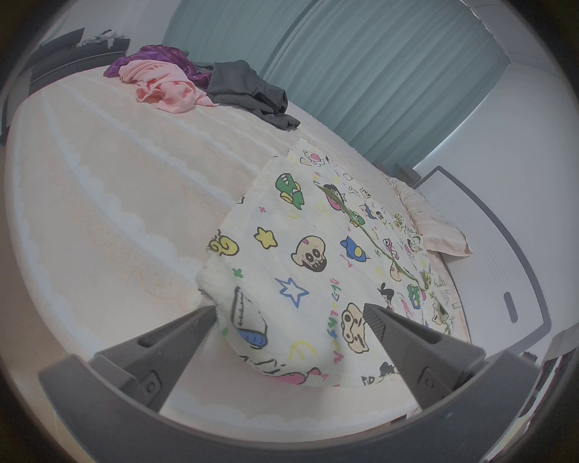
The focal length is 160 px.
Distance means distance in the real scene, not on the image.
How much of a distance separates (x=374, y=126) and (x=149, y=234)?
69.34 inches

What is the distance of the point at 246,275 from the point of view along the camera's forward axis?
11.0cm

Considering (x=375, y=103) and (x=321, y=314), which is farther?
(x=375, y=103)

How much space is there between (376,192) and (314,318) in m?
0.566

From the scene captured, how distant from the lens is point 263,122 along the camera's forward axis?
0.338m

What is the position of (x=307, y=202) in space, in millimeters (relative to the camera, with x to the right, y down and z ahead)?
(24, -35, 189)

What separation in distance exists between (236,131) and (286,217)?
19.8 centimetres

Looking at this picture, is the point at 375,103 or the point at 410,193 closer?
the point at 410,193

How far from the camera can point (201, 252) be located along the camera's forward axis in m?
0.101

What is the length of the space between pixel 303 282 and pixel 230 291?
0.195 feet

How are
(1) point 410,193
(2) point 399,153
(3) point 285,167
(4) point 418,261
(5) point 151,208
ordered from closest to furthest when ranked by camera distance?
(5) point 151,208 < (3) point 285,167 < (4) point 418,261 < (1) point 410,193 < (2) point 399,153

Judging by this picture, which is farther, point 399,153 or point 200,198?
point 399,153

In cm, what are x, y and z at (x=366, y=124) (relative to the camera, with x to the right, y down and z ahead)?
(74.7, -102.0, 120.3)

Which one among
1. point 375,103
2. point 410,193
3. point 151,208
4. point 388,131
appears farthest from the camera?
point 388,131

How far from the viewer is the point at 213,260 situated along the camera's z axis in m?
0.103

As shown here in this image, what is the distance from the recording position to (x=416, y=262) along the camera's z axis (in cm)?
35.2

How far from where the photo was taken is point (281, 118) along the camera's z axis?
352 millimetres

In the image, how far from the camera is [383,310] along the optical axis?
7.6cm

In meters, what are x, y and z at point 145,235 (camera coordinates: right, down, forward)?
(-0.097, 0.003, 0.083)

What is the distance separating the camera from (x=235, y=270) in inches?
4.22

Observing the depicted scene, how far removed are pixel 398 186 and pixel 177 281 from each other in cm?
119.0

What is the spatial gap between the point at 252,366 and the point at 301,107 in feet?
5.557

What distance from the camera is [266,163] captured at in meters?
0.218
